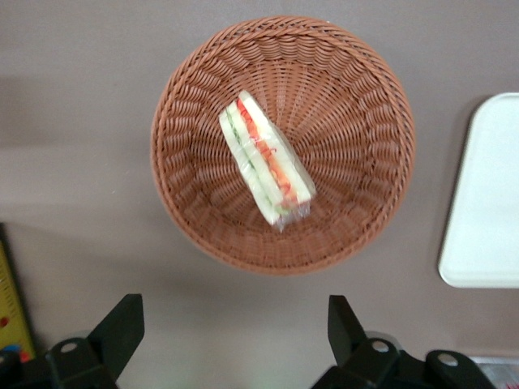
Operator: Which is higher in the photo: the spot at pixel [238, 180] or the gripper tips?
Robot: The spot at pixel [238, 180] is higher in the photo.
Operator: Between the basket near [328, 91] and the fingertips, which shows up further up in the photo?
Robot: In the photo, the basket near [328, 91] appears further up.
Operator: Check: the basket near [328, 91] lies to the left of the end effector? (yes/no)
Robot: no
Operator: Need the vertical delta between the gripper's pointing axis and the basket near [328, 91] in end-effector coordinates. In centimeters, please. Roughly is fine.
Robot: On the wrist cam picture, the basket near [328, 91] is away from where the fingers aim, vertically, by 14 cm up.
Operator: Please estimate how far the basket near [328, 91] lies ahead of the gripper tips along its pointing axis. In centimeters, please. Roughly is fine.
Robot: Along where the gripper points, the separation between its tips and the basket near [328, 91] is 22 cm.
